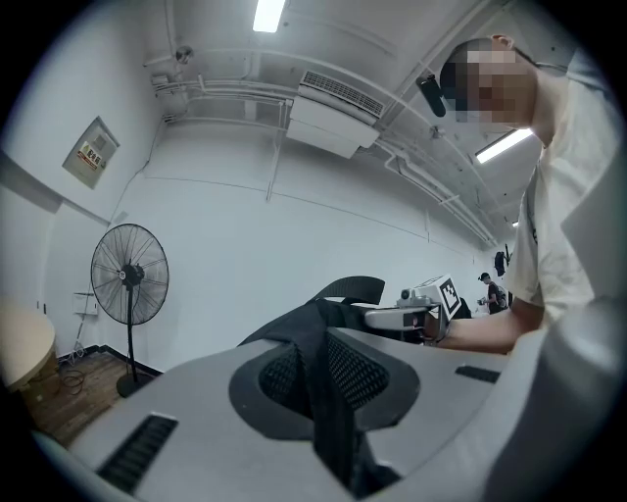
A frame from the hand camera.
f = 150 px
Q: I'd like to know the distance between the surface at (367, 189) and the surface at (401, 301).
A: around 6.6 feet
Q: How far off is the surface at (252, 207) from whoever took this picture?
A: around 4.6 feet
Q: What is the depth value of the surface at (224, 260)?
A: around 4.1 feet
